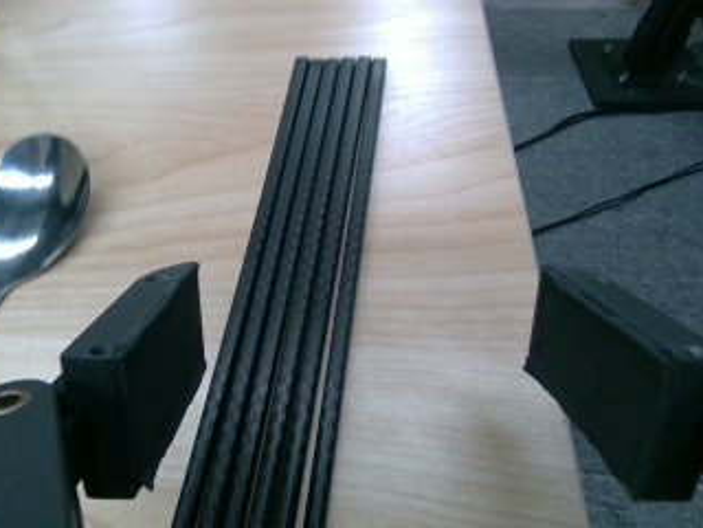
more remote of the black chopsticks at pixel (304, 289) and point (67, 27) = point (67, 27)
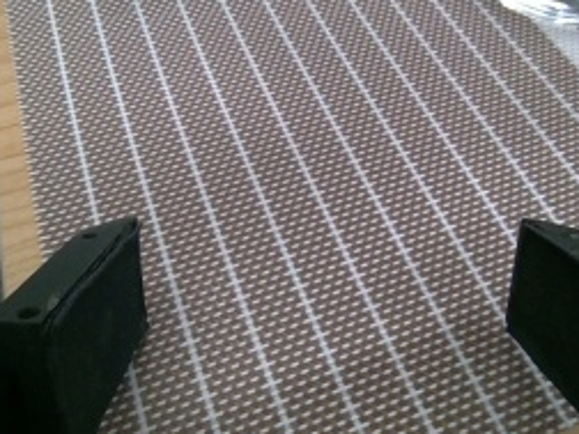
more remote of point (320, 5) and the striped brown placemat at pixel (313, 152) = point (320, 5)
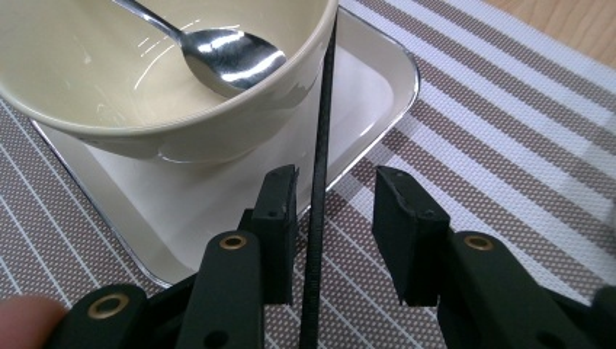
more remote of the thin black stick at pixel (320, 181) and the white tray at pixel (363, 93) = white tray
